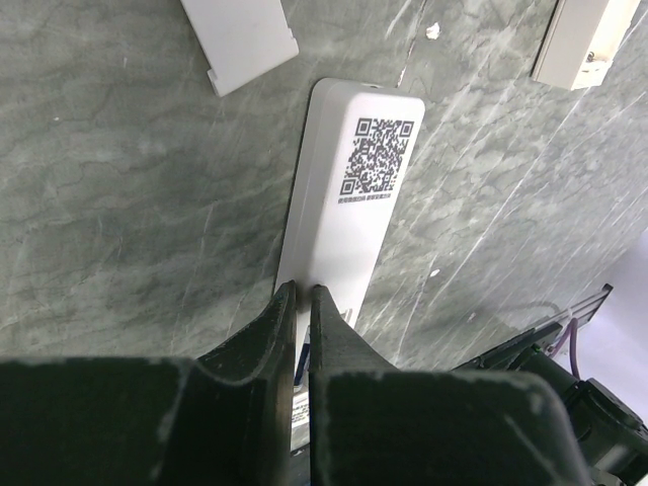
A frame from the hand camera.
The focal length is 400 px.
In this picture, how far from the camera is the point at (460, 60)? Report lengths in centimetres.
around 15.7 cm
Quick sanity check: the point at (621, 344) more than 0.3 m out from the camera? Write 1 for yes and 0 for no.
1
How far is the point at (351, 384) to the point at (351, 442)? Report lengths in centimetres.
around 0.4 cm
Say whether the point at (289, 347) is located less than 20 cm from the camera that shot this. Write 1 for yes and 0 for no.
1
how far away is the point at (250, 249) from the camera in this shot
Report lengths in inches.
around 5.8 in
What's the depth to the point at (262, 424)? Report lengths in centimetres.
around 6.2 cm
